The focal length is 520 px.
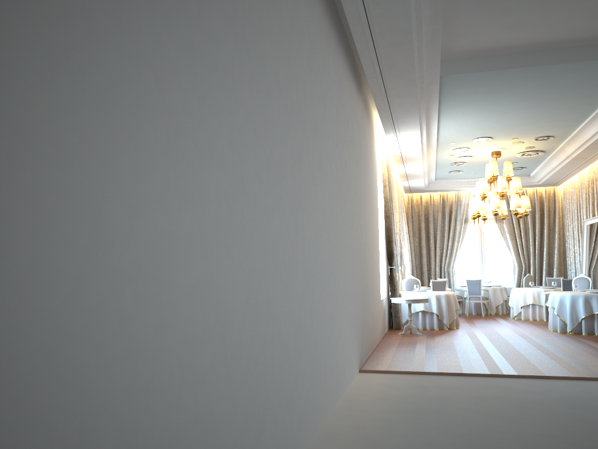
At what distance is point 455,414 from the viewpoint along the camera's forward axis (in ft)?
16.3

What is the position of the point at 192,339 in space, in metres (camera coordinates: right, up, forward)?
(-0.46, -0.49, 2.21)

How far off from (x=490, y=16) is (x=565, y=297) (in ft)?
22.6

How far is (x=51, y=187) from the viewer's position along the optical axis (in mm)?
1418

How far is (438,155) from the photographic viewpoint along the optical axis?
1347cm

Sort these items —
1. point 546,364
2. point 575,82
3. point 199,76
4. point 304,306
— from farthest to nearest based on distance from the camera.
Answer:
point 575,82
point 546,364
point 304,306
point 199,76

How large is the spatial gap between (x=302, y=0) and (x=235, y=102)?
217 cm

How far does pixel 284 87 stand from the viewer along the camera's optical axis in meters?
3.83

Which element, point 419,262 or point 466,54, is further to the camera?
point 419,262

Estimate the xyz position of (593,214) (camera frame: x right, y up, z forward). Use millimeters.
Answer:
(7837, 272, 13803)

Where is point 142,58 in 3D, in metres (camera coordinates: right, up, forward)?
(-0.58, 0.61, 1.90)

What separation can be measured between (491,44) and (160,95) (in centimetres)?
667

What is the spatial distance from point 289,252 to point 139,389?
6.87ft

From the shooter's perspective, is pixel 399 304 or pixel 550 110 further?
pixel 399 304

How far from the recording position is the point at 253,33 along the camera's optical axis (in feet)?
10.4

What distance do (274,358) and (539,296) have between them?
1232cm

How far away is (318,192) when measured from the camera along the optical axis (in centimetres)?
488

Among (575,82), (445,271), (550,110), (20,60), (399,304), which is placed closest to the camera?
(20,60)

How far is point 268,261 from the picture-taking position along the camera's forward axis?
10.8 ft

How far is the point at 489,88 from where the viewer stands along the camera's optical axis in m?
8.55

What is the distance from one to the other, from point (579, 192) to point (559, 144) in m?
3.43

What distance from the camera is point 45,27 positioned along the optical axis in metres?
1.42

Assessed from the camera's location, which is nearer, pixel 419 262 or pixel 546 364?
pixel 546 364
